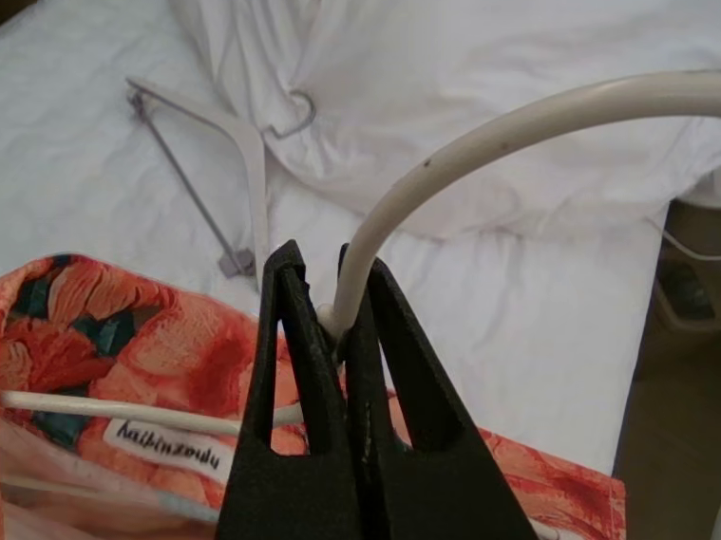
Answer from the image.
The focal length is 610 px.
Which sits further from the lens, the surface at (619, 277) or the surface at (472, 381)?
The surface at (619, 277).
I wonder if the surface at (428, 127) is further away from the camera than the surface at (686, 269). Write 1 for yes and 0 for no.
0
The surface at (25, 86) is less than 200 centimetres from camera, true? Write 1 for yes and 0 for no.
1
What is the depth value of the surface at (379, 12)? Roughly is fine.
About 86 centimetres.
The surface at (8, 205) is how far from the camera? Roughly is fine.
About 82 centimetres.
